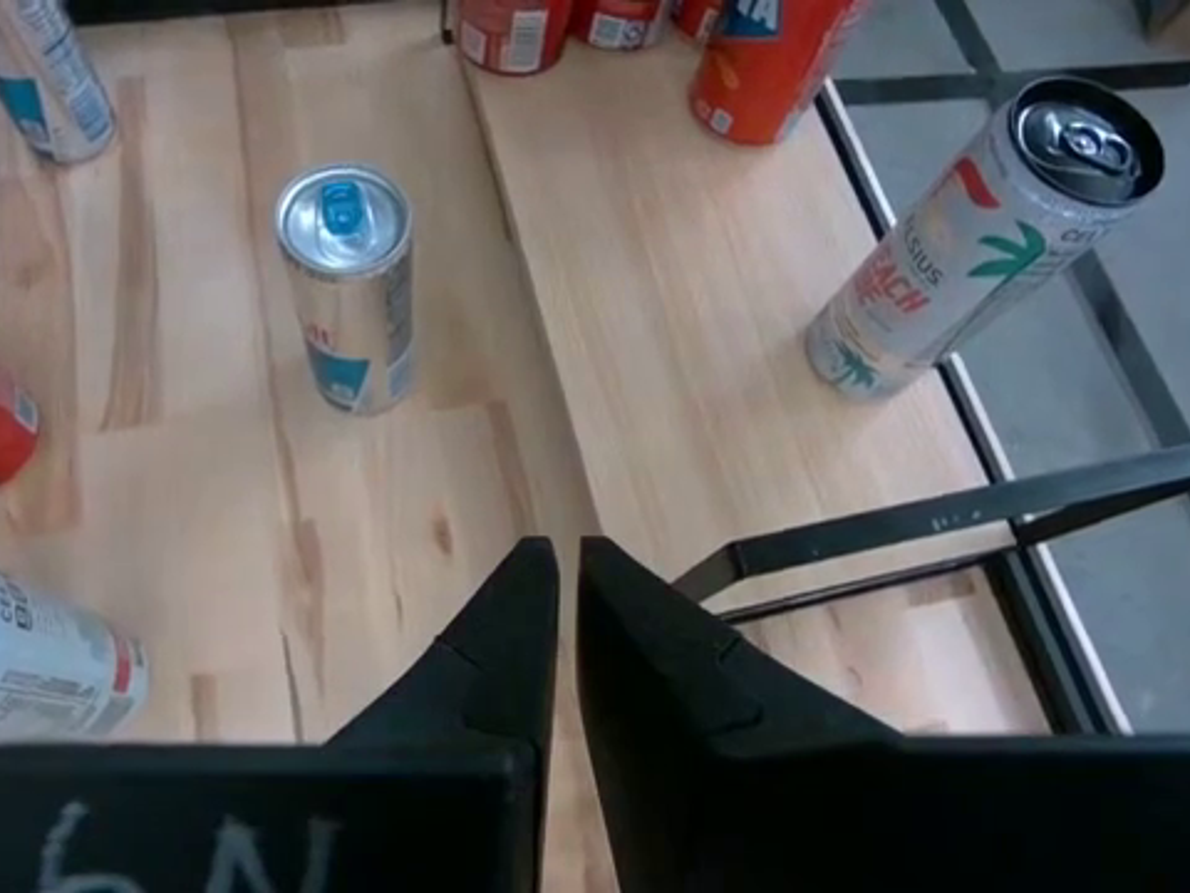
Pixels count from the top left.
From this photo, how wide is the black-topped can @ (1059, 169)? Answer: about 51 mm
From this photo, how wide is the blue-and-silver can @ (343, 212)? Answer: about 47 mm
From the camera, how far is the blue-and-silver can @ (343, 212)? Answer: about 311 mm
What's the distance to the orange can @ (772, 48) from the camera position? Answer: about 388 mm
